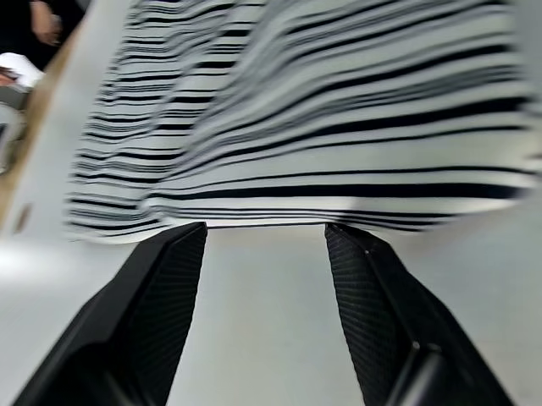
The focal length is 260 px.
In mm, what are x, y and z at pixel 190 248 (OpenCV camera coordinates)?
(-27, 10, 83)

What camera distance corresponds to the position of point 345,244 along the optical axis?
0.08 metres

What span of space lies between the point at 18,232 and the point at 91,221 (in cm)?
22.4

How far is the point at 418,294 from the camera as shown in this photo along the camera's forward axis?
5.8 centimetres

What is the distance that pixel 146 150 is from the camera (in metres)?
0.22

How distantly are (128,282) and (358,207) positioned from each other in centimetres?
7.7

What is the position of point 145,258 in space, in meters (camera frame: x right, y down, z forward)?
(-0.033, 0.010, 0.066)

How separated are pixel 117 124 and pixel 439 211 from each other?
30.4 cm

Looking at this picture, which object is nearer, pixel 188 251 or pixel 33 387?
pixel 33 387

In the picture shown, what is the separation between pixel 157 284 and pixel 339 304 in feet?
0.18

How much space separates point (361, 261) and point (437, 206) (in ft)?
0.14

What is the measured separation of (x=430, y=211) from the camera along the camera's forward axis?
0.291 feet

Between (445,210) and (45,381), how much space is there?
113mm

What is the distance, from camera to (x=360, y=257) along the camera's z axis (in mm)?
69

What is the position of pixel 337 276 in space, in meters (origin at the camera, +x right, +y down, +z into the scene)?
(0.021, 0.019, 0.085)

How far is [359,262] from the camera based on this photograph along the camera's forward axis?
7.0 cm

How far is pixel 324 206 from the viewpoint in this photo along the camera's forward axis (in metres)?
0.10

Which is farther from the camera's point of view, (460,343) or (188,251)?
(188,251)

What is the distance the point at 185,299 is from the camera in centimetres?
7.7

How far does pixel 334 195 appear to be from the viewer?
0.10 metres
